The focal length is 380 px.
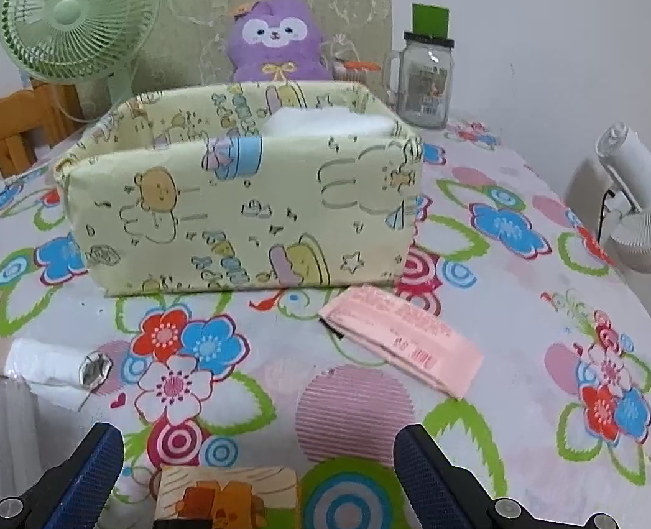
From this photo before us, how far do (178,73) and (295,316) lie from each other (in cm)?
56.3

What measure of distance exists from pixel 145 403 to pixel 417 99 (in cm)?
50.6

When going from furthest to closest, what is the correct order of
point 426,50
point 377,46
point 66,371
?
point 377,46, point 426,50, point 66,371

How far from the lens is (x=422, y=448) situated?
96mm

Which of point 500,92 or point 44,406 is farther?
point 500,92

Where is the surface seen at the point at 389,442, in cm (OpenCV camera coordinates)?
(3.2, 8.0, 16.1)

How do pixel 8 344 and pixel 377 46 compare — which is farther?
pixel 377 46

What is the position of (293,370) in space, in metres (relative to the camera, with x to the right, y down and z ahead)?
(-0.016, 0.054, 0.189)

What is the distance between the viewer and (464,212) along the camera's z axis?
0.33 meters

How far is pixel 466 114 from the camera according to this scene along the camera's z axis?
2.107 feet

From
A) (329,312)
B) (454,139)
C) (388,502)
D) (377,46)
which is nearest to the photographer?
(388,502)

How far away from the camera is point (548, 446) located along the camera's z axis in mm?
160

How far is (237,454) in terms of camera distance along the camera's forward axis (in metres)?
0.15

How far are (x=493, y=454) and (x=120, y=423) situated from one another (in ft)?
0.61

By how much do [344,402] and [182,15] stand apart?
2.100 ft

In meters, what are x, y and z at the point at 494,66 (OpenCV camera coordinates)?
(0.320, -0.369, 0.587)

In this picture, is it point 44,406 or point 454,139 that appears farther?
point 454,139

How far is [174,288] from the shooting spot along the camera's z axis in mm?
222

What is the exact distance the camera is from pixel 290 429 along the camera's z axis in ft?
0.54

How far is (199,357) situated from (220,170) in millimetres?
99

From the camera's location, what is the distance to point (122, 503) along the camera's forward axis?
0.406 feet

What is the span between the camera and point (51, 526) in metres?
0.05

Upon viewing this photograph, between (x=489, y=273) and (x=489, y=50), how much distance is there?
0.53 metres
